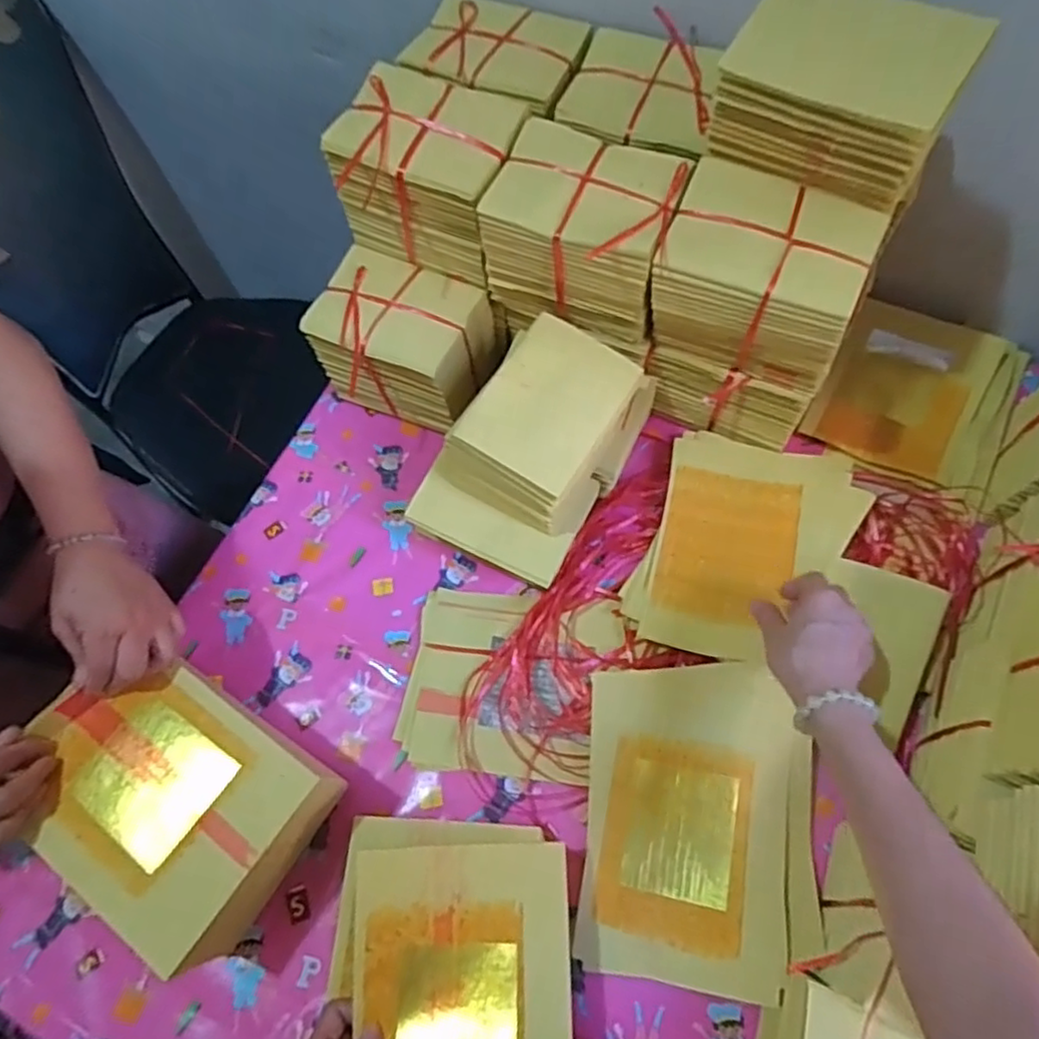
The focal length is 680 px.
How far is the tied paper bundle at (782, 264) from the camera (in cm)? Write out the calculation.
Opposite edges: (659, 248), (853, 314)
Real size ≈ 18.1 cm
Size in pixels = √((853 − 659)² + (314 − 248)²) = 205 px
Distance = focal length × real size ÷ size in pixels = 680 × 18.1 ÷ 205 = 60.0 cm
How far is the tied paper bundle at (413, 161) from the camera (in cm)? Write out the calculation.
Opposite edges: (321, 138), (488, 186)
Real size ≈ 17.2 cm
Size in pixels = √((488 − 321)² + (186 − 138)²) = 174 px
Distance = focal length × real size ÷ size in pixels = 680 × 17.2 ÷ 174 = 67.2 cm
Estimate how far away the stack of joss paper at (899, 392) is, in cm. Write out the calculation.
Opposite edges: (813, 399), (990, 462)
Real size ≈ 20.7 cm
Size in pixels = √((990 − 813)² + (462 − 399)²) = 188 px
Distance = focal length × real size ÷ size in pixels = 680 × 20.7 ÷ 188 = 74.9 cm
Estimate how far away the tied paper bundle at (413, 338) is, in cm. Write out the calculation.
Opposite edges: (309, 306), (492, 373)
Real size ≈ 21.6 cm
Size in pixels = √((492 − 309)² + (373 − 306)²) = 195 px
Distance = focal length × real size ÷ size in pixels = 680 × 21.6 ÷ 195 = 75.3 cm
